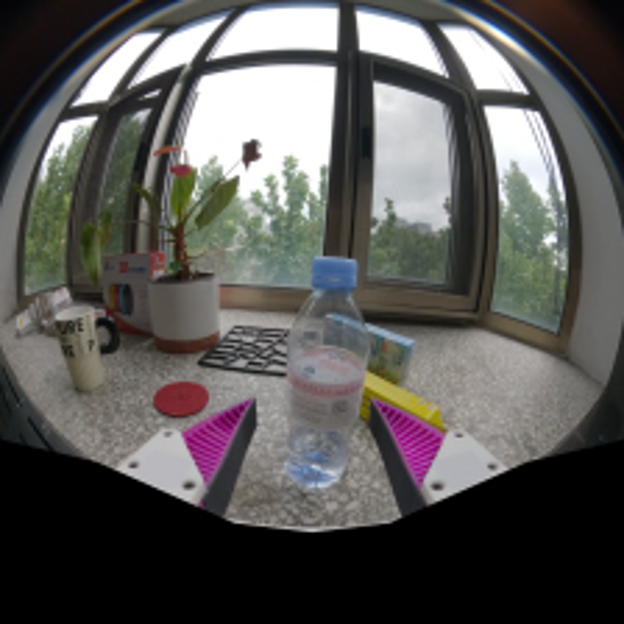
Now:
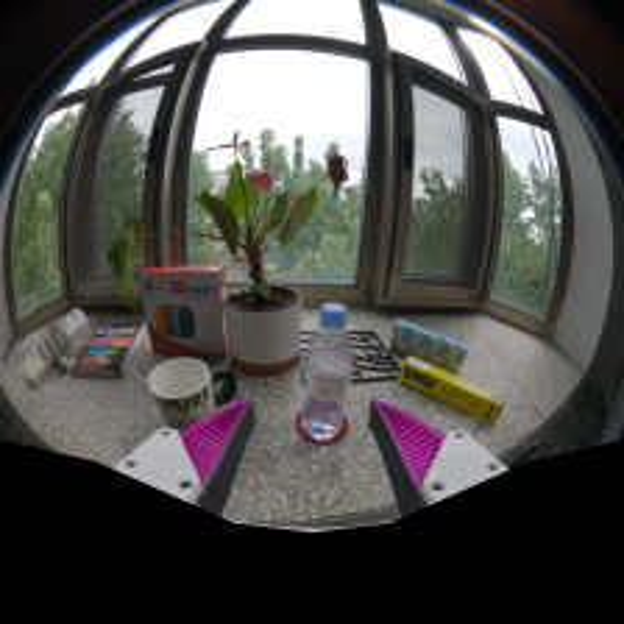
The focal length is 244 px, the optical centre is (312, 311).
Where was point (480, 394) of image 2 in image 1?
[409, 405]
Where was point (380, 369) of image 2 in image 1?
hidden
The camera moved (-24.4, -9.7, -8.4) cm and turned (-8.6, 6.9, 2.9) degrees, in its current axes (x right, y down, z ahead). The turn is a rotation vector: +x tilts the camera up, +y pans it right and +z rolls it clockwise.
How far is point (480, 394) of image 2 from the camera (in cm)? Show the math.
In image 1: (409, 405)
Lens distortion: too large to triangulate
Depth ~ 37.5 cm
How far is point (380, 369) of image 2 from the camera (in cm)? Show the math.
In image 1: hidden, so can't triangulate
Depth ~ 54.2 cm
